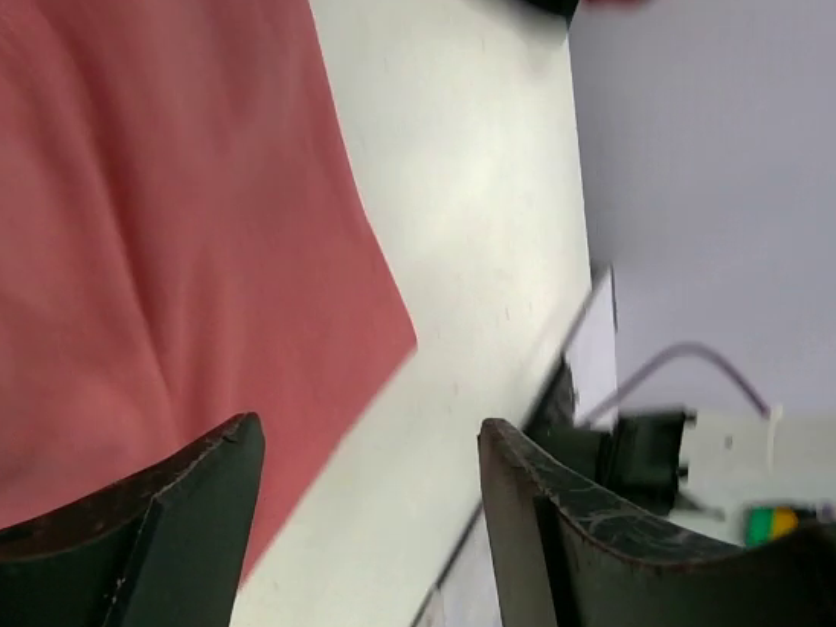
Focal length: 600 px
The axial distance from the jaws to the cloth at pixel (x=148, y=261) is 6.9 centimeters.
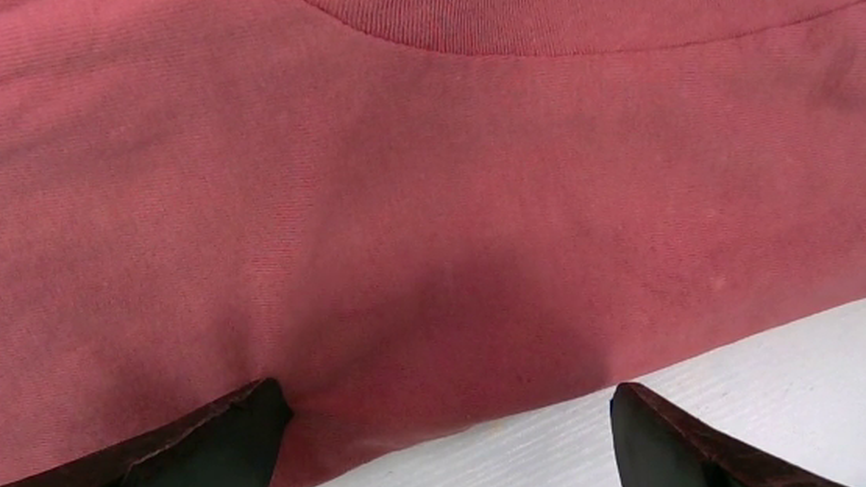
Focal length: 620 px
The axial distance from the jaws to the cloth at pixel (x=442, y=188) is 2.8 centimeters.
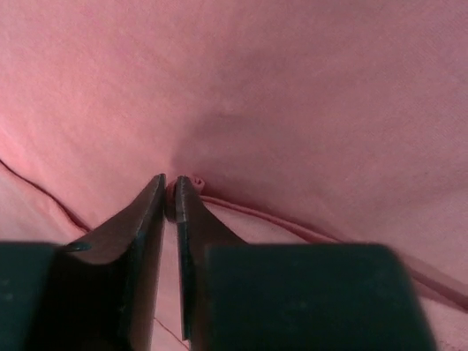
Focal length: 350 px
The axial distance from the jaws to the cloth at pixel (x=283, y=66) is 1.6 centimeters.
